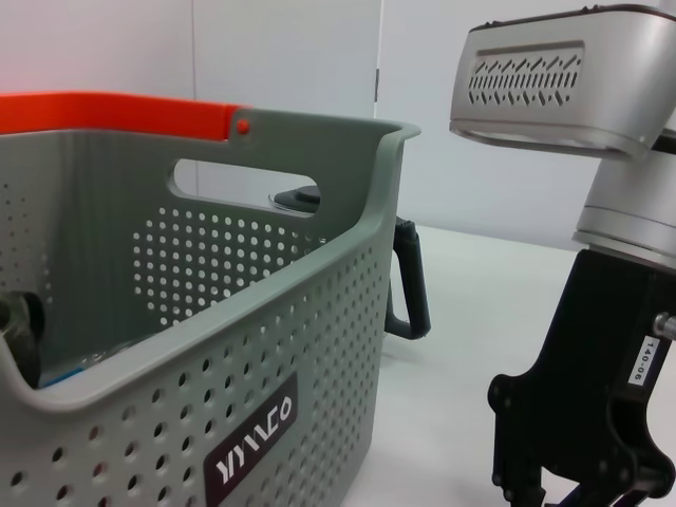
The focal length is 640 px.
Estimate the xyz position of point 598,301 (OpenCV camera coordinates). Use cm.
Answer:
(10.4, 1.7, 25.2)

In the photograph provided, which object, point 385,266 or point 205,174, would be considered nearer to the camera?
point 385,266

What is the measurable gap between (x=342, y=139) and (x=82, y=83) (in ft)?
0.670

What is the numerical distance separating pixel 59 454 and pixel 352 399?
185 millimetres

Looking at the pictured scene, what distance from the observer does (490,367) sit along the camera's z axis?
1.656 feet

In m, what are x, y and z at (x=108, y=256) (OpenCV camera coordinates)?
(-0.156, -0.001, 0.451)

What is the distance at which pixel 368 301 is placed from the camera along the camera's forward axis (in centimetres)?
31.4

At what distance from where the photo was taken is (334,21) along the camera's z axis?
757mm

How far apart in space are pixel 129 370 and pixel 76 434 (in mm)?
18

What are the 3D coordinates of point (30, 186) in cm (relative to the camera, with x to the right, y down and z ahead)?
(-18.9, -4.5, 40.8)

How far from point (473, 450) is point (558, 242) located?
0.507 m

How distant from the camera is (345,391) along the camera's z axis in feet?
0.985

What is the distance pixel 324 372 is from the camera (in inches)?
10.73

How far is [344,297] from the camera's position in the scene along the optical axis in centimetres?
27.6

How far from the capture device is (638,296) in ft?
0.793

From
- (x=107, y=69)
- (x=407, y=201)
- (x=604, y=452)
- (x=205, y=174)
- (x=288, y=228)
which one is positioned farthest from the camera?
(x=407, y=201)

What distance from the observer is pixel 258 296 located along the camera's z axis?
19.5 centimetres

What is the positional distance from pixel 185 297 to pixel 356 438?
17.4cm

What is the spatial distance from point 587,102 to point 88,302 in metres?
0.361

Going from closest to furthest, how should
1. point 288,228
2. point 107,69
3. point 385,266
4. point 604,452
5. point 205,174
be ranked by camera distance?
point 604,452, point 385,266, point 288,228, point 107,69, point 205,174

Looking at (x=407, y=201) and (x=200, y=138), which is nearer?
(x=200, y=138)

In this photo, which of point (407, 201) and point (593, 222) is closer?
point (593, 222)

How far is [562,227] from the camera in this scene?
0.834 metres
